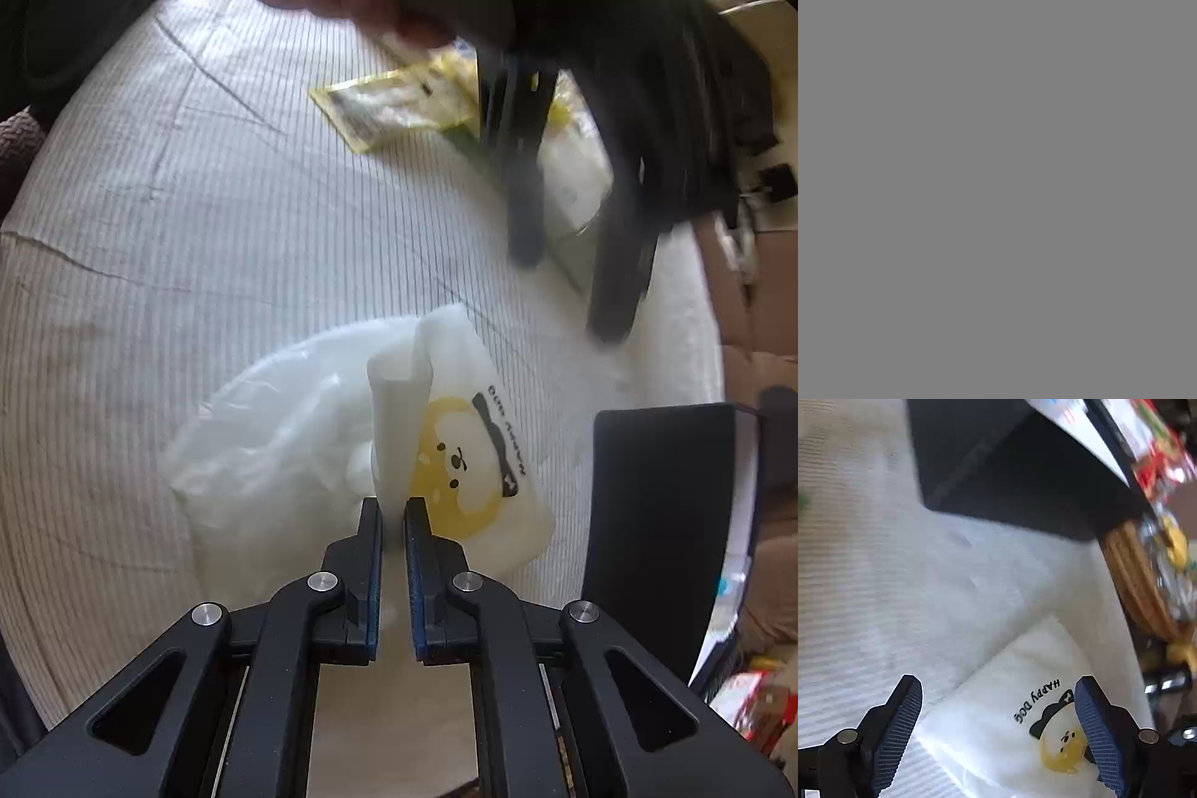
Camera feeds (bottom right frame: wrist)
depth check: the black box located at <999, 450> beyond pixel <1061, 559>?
no
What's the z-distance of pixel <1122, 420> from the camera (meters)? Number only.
0.417
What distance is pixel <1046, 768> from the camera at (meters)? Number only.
0.178
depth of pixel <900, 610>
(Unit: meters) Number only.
0.180
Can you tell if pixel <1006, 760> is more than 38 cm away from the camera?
no
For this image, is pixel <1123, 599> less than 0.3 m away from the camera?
no
